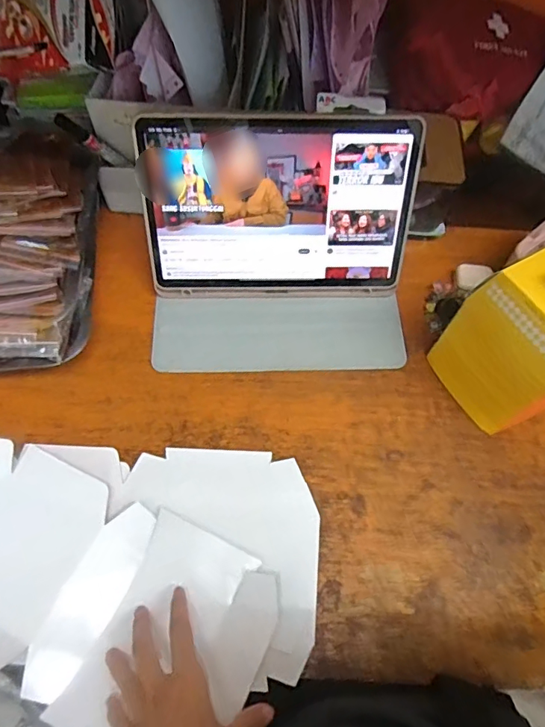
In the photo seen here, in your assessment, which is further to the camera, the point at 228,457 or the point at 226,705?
the point at 228,457

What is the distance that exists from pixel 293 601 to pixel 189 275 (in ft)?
1.17

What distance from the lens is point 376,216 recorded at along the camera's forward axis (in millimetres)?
531

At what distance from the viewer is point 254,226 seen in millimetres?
532

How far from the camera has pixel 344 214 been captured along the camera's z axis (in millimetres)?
528

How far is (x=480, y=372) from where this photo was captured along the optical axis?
478 millimetres

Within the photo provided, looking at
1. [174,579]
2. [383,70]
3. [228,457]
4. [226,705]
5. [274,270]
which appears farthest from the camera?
[383,70]

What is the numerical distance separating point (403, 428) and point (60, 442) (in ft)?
1.17

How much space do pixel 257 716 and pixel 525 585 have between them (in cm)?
26.9

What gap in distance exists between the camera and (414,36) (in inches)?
22.77

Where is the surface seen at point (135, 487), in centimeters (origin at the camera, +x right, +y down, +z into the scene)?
(-13.2, 11.9, 47.4)

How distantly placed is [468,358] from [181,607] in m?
0.35

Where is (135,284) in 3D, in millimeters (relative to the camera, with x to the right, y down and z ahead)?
(-165, -96, 592)

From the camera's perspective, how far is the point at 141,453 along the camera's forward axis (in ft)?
1.63

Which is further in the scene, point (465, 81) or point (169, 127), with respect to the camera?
point (465, 81)

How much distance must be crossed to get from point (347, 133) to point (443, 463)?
34.5cm

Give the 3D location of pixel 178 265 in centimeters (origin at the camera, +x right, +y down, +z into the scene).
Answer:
(-10.6, -11.1, 55.6)

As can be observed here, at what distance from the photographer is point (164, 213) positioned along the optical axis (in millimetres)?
521

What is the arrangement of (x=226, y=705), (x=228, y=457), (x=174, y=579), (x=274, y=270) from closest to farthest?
(x=226, y=705) < (x=174, y=579) < (x=228, y=457) < (x=274, y=270)

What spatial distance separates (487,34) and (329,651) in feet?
2.34

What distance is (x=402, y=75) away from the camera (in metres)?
0.60

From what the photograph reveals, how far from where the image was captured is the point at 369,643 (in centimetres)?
43.2

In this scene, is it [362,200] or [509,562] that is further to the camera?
[362,200]
